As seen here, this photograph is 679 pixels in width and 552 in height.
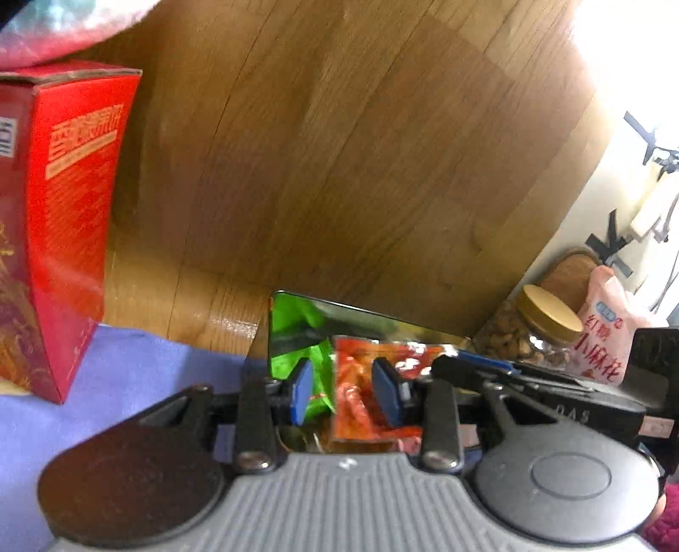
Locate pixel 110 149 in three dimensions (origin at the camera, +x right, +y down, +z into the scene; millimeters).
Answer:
(-134, -81, 129)

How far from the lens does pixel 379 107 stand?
0.188 m

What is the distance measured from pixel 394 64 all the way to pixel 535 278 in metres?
0.297

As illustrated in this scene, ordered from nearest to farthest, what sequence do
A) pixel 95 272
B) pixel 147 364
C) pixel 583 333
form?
pixel 95 272 < pixel 147 364 < pixel 583 333

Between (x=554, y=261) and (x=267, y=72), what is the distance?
366mm

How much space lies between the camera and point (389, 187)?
0.763 ft

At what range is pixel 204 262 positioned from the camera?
0.244 m

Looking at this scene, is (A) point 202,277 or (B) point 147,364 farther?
(A) point 202,277

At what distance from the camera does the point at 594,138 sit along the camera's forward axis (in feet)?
0.727

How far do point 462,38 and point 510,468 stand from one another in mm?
241

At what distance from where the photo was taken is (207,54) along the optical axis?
141mm

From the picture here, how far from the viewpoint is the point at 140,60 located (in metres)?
0.127

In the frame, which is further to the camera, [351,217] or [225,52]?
[351,217]

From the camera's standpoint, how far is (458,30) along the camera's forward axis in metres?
0.152

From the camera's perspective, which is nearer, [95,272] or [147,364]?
[95,272]

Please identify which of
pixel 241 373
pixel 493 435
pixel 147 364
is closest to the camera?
pixel 493 435

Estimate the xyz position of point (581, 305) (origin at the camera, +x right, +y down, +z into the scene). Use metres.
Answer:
(0.327, 0.019, 0.354)

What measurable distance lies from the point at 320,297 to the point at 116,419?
20.5 centimetres

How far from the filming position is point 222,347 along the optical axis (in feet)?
0.822

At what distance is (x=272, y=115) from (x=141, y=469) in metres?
0.201

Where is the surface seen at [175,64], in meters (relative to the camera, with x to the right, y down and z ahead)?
(-0.108, -0.144, 0.138)

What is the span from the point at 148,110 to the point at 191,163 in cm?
5.2

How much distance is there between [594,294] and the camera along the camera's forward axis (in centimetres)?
33.2
